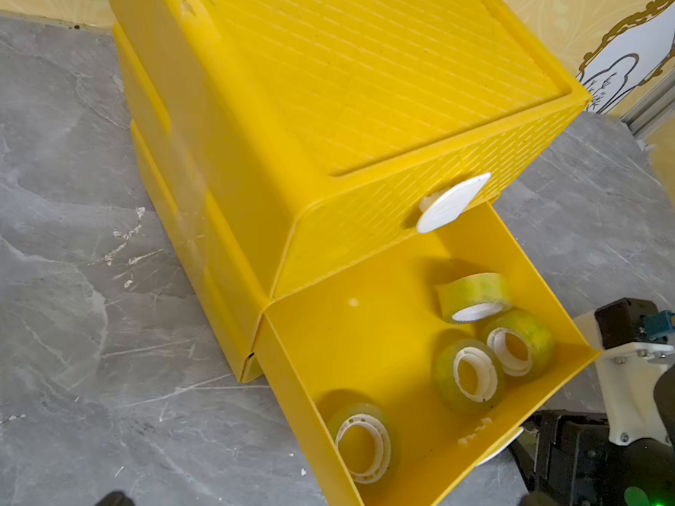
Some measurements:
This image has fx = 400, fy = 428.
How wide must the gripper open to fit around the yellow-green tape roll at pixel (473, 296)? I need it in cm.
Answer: 4.7 cm.
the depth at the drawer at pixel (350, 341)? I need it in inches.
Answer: 11.0 in.
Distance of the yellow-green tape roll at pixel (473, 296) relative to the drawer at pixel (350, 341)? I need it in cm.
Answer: 9.1 cm.
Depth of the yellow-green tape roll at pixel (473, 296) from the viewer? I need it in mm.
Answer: 280 mm.
